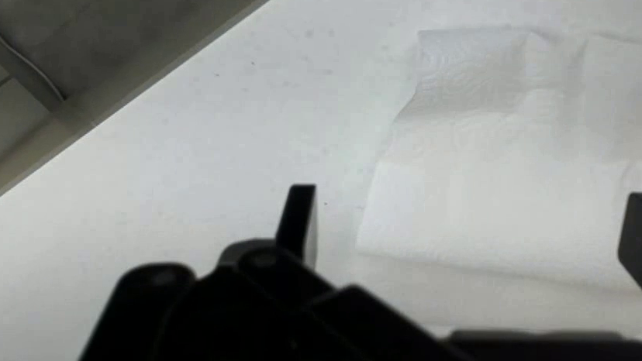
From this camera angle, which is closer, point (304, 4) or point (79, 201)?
point (304, 4)

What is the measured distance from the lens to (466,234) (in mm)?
381

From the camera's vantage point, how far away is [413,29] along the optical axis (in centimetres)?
31.0

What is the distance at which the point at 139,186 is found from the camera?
0.40m

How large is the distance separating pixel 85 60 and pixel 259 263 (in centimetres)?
141.0

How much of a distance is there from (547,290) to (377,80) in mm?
200

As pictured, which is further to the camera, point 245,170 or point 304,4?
point 245,170

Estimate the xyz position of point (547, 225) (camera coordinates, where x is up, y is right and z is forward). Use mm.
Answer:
(-29, 147, 361)

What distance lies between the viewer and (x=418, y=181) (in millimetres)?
365

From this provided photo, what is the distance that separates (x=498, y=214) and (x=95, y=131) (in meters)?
0.27

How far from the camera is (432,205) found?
37.3 centimetres

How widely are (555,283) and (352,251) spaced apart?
145 millimetres

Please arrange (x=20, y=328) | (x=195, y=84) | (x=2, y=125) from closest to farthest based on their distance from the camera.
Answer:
(x=195, y=84) → (x=20, y=328) → (x=2, y=125)

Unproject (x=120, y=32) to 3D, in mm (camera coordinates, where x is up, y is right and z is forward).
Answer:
(342, -457, 1329)

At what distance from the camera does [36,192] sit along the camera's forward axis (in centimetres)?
42.3

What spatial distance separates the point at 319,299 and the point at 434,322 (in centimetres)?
36.3

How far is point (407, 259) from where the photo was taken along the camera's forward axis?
0.40 m

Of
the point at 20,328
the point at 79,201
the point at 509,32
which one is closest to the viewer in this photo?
the point at 509,32

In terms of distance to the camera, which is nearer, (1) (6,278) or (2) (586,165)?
(2) (586,165)

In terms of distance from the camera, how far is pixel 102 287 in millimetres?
469

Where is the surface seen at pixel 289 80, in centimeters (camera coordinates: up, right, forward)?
(6.0, -1.8, 33.9)

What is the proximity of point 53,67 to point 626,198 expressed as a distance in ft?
4.51

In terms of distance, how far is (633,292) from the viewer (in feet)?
1.26
